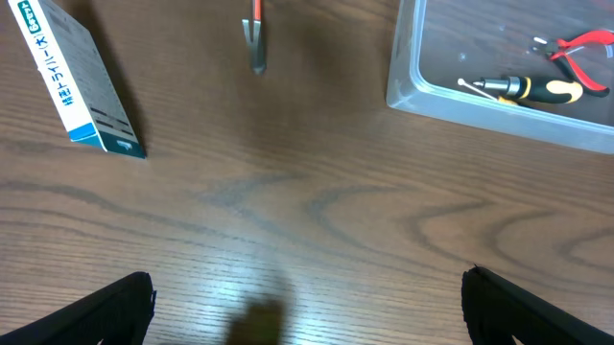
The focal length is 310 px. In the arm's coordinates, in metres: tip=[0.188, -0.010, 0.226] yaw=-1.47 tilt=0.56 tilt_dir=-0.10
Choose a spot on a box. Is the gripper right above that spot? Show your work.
Box: at (59, 38)
Going straight down, the gripper lands at: (280, 224)
Error right in the image: about -0.186 m
Error up in the image: about 0.156 m
Image right, in the arm's axes = (cos(yaw), sin(yaw)) = (cos(-1.47), sin(-1.47)) = (0.101, -0.995)
Image up, in the arm's axes = (-sin(yaw), cos(yaw)) = (0.995, 0.101)
Move = error right * image right + error up * image up = -0.186 * (0.101, -0.995) + 0.156 * (0.995, 0.101) = (0.136, 0.201) m
Goal = tip + move = (0.188, -0.010) + (0.136, 0.201) = (0.324, 0.191) m
Length of the move = sqrt(0.136^2 + 0.201^2) = 0.243 m
Lined up (within 0.02 m)? 0.243 >= 0.02, so no
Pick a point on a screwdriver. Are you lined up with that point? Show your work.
Screwdriver: at (547, 90)
Going straight down, the gripper lands at: (280, 224)
Error right in the image: about 0.298 m
Error up in the image: about 0.151 m
Image right, in the arm's axes = (cos(yaw), sin(yaw)) = (cos(-1.47), sin(-1.47)) = (0.101, -0.995)
Image up, in the arm's axes = (-sin(yaw), cos(yaw)) = (0.995, 0.101)
Move = error right * image right + error up * image up = 0.298 * (0.101, -0.995) + 0.151 * (0.995, 0.101) = (0.180, -0.281) m
Goal = tip + move = (0.188, -0.010) + (0.180, -0.281) = (0.368, -0.291) m
Length of the move = sqrt(0.180^2 + (-0.281)^2) = 0.334 m
Lined up (within 0.02 m)? 0.334 >= 0.02, so no
